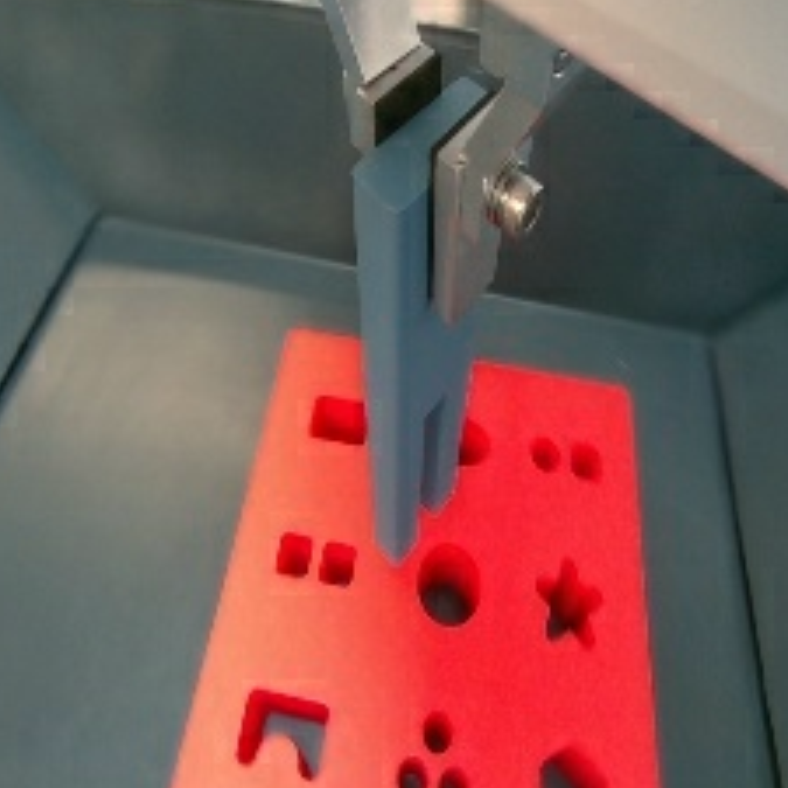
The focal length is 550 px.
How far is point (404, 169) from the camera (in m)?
0.120
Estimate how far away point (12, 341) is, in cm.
41.5
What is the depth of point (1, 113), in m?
0.423
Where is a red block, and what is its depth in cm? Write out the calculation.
Location: (502, 667)
Edge pixels: (229, 576), (642, 576)
Span in pixels = 642 - 229 = 413 px
Real span: about 23.0 cm
Distance = focal length * real span / span in pixels = 550 * 23.0 / 413 = 30.6 cm
